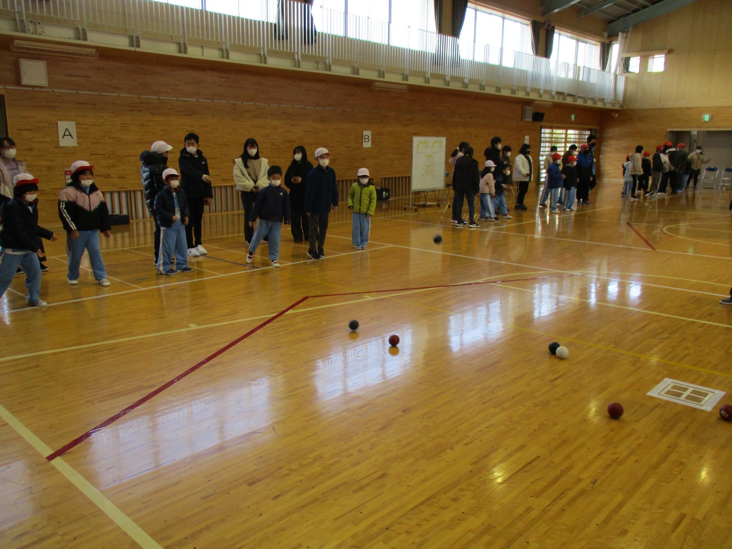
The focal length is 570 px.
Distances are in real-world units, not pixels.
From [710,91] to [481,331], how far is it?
27734 millimetres

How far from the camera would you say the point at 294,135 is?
17.0m

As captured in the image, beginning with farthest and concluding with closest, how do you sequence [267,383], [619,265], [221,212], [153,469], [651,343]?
1. [221,212]
2. [619,265]
3. [651,343]
4. [267,383]
5. [153,469]

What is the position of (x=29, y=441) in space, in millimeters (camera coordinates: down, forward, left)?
(1090, 3711, 2188)

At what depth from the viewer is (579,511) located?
2984 millimetres

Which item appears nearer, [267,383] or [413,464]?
[413,464]

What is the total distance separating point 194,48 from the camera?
13.8 meters

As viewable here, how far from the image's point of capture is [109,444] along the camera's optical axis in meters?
3.68

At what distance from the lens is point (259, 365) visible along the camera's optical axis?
5.04 metres

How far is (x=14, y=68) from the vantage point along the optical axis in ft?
38.2

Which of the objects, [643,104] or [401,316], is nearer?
[401,316]

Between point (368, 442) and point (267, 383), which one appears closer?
point (368, 442)

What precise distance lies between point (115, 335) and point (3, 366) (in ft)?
3.50

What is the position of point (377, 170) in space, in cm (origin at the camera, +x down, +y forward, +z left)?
(-364, 1988, -40)

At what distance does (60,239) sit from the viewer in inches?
449

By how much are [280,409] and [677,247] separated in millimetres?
9600

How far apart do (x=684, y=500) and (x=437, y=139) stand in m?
15.4

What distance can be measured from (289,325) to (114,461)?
2.87 metres

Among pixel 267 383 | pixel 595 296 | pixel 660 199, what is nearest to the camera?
pixel 267 383

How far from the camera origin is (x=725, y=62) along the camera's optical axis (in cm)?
2656

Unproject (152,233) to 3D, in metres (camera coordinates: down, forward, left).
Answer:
(-0.87, 12.15, 4.56)

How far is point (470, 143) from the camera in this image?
914 inches

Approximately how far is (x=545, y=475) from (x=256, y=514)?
1.66 meters
